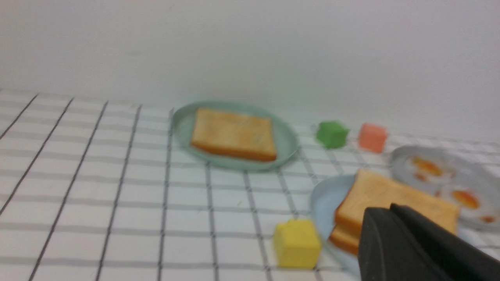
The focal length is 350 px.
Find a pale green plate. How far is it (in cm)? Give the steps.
Location: (183, 119)
Edge pixels: (172, 124), (297, 148)
Apparent size = sqrt((297 - 172)**2 + (148 - 124)**2) = 127 px
Physical size ~ 18.8 cm
Depth = focal length * physical size / apparent size = 350 * 18.8 / 127 = 51.8 cm
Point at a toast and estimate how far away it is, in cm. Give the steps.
Location: (233, 135)
Edge pixels: (194, 128), (274, 141)
Apparent size = sqrt((274 - 194)**2 + (141 - 128)**2) = 81 px
Physical size ~ 11.4 cm
Depth = focal length * physical size / apparent size = 350 * 11.4 / 81 = 49.3 cm
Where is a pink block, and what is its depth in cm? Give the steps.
Location: (374, 135)
Edge pixels: (368, 150), (376, 125)
Apparent size = sqrt((376 - 368)**2 + (150 - 125)**2) = 26 px
Physical size ~ 4.2 cm
Depth = focal length * physical size / apparent size = 350 * 4.2 / 26 = 56.5 cm
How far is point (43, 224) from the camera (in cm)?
32.2
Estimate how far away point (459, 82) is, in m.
0.64
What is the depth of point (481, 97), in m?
0.67
